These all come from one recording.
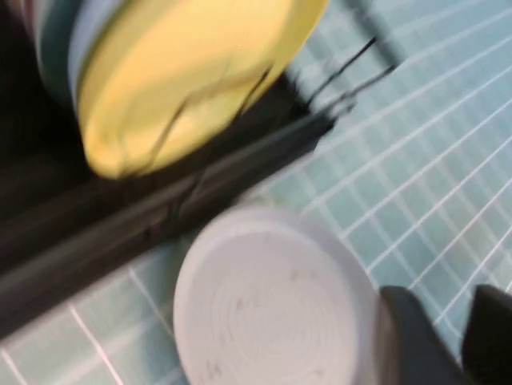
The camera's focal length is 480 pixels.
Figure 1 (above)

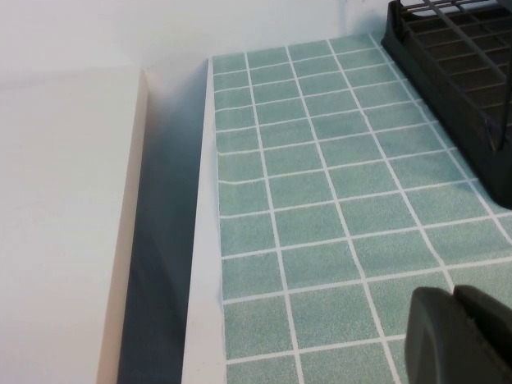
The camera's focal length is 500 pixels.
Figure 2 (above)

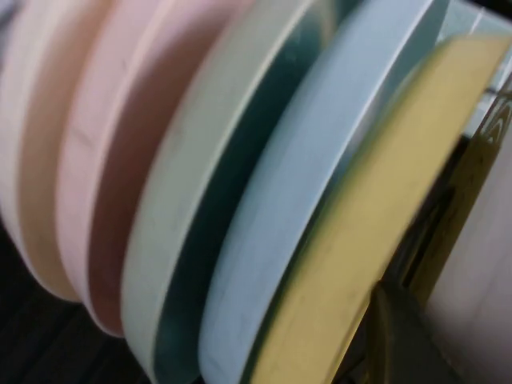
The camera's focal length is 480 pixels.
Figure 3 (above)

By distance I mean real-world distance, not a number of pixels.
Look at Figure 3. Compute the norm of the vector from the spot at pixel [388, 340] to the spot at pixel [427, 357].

0.8 cm

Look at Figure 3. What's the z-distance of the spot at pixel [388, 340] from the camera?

8.7 cm

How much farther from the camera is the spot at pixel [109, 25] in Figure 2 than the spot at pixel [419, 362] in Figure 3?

50.6 cm

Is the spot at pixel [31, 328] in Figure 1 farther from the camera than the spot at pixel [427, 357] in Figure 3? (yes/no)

Yes

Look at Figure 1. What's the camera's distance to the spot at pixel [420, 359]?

8.1 cm

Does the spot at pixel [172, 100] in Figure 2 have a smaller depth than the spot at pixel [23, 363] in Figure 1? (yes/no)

No

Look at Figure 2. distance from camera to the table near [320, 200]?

42.2 cm

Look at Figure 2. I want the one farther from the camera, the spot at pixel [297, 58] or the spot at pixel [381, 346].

The spot at pixel [297, 58]

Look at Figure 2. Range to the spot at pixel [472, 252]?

36.7 cm

